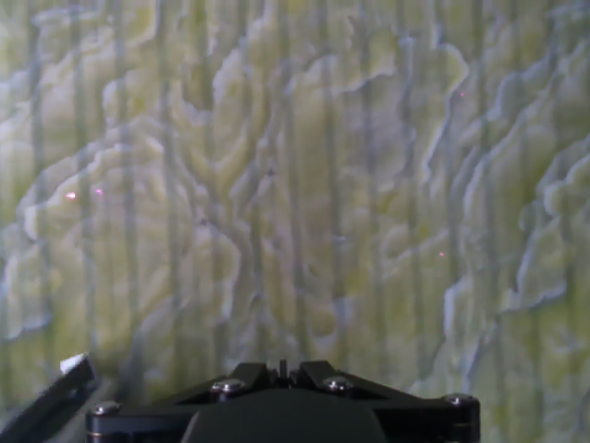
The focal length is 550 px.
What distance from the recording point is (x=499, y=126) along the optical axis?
0.569 meters

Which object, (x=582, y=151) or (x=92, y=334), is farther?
(x=582, y=151)

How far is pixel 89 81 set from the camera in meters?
0.530

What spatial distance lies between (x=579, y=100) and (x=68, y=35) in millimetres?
516

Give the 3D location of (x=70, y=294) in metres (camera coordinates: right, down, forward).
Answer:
(-0.211, 0.069, 0.526)

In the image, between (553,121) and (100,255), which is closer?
(100,255)

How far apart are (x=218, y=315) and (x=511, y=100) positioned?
14.50 inches

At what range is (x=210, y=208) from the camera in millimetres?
540

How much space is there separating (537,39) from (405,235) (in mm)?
246

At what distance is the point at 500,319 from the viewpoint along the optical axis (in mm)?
567

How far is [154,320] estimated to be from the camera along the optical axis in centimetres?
53.3

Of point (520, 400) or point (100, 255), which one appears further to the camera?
point (520, 400)

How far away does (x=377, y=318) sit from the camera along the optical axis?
1.820ft

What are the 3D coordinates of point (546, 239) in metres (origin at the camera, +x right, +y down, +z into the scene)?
(0.258, 0.018, 0.573)

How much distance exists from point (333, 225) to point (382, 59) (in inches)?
6.86

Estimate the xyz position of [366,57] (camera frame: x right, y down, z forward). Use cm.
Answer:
(7.2, -16.5, 55.6)

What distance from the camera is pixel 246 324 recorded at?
542 mm

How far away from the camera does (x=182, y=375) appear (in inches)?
21.09

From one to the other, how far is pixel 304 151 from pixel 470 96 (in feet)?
0.590

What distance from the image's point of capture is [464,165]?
0.565m

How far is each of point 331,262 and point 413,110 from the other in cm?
17.5
